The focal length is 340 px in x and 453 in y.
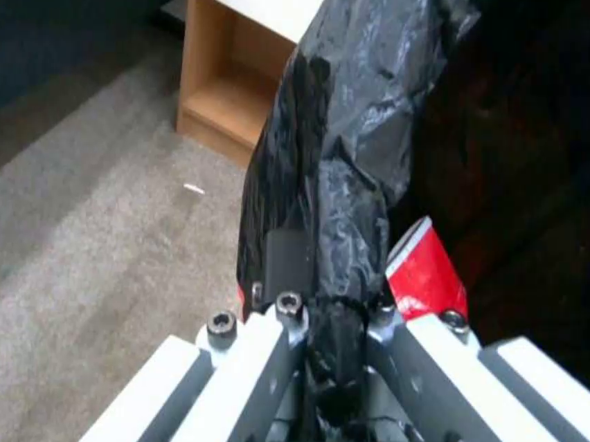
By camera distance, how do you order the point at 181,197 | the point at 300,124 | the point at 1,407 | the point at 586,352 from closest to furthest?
the point at 300,124, the point at 586,352, the point at 1,407, the point at 181,197

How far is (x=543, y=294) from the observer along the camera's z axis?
0.231 meters

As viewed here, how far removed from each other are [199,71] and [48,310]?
1.720 feet

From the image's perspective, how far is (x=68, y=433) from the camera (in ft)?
1.413

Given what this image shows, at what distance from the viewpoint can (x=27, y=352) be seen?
0.467 m

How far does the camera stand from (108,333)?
52.1 centimetres

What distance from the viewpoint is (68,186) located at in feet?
2.132

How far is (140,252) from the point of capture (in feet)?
2.047

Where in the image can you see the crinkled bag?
[358,133]

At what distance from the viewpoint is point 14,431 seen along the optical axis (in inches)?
16.25

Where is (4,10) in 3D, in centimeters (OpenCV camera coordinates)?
(-36.1, -19.6, 40.1)

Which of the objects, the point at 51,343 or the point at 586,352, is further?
the point at 51,343

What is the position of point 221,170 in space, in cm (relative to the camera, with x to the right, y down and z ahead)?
(-18.3, -9.4, 82.7)

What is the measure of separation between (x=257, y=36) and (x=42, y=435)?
2.857ft

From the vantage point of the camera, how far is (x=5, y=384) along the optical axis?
0.436m

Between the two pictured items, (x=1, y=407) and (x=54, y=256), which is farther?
(x=54, y=256)

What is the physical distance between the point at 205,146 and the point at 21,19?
45.0 centimetres

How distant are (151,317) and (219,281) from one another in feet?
0.440
